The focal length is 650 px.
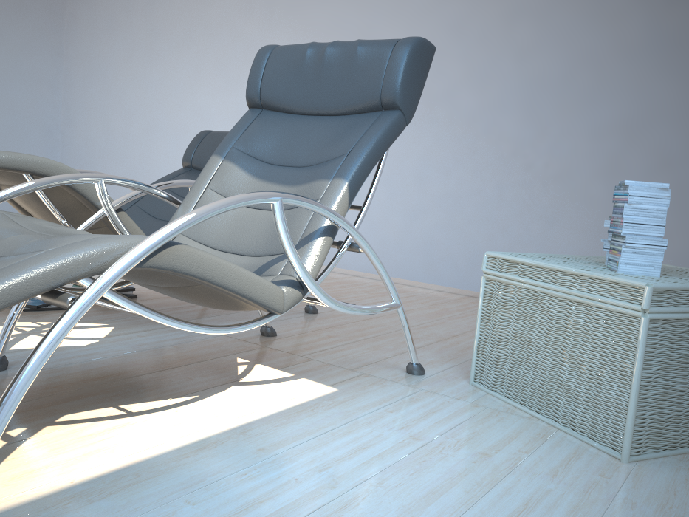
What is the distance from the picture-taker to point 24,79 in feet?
23.1

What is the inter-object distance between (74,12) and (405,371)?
254 inches

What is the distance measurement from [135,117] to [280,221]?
18.1ft

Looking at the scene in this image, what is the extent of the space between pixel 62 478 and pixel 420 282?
3.69 meters

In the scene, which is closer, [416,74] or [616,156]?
[416,74]

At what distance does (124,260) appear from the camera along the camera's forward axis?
4.47 ft

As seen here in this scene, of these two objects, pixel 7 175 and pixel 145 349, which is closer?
pixel 7 175

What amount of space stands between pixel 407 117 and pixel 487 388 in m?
1.02

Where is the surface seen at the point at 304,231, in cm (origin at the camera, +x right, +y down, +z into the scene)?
(-12, -8, 205)

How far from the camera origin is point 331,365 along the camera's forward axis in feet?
8.46

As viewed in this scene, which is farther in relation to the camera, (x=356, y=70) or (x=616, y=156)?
(x=616, y=156)

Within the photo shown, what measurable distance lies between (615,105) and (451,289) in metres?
1.66

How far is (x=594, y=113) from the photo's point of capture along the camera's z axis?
4.18 metres

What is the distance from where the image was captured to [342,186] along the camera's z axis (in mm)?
2087

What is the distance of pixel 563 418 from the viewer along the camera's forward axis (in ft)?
6.73

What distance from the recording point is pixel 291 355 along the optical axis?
8.76 ft

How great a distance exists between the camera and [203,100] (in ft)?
20.2

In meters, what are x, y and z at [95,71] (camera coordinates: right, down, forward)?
(-2.66, -2.00, 7.06)

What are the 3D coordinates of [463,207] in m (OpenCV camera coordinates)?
(0.86, -0.37, 4.72)

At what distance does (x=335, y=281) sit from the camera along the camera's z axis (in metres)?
4.86

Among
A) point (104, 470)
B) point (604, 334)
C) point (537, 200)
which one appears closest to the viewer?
point (104, 470)

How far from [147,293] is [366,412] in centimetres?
208

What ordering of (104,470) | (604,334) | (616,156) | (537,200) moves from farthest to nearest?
(537,200)
(616,156)
(604,334)
(104,470)
